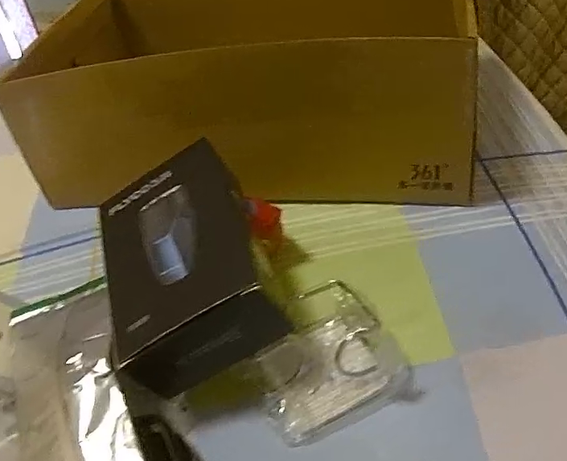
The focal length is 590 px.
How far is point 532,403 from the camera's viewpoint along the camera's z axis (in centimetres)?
28.8

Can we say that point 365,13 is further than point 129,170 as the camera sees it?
Yes

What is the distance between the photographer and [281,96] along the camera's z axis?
375 mm

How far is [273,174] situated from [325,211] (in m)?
0.04

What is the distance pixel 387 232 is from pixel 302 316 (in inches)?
4.17

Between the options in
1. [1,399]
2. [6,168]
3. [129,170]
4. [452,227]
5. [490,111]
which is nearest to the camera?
[1,399]

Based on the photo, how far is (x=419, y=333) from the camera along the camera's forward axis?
1.098ft

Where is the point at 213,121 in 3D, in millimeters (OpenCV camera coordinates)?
(-46, -74, 397)

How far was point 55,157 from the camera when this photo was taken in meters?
0.44

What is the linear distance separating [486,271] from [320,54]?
166 mm

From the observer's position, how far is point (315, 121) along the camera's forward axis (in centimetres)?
38.4

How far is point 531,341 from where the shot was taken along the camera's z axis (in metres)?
0.32

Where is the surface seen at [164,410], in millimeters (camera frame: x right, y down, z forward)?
(-61, 89, 291)

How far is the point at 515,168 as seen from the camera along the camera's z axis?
17.17 inches

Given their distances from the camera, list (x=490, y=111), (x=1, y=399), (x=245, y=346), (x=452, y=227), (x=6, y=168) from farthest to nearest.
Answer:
(x=6, y=168) > (x=490, y=111) > (x=452, y=227) > (x=1, y=399) > (x=245, y=346)

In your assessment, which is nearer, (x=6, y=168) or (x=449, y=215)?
(x=449, y=215)

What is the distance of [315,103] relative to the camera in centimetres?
37.4

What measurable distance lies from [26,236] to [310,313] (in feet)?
0.90

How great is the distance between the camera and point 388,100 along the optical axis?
36.2cm

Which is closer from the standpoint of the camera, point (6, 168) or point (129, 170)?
point (129, 170)

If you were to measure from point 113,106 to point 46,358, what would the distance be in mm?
185

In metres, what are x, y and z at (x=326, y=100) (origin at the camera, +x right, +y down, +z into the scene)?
(0.026, -0.082, 0.372)

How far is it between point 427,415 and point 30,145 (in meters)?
0.35
